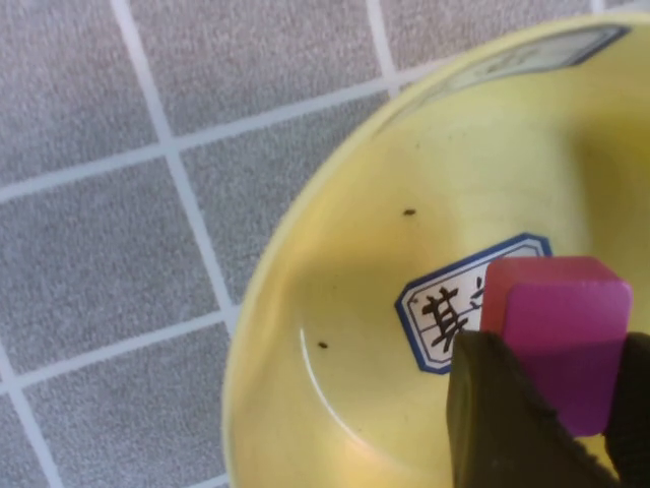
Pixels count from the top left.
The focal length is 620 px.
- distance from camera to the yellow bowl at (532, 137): 5.2in
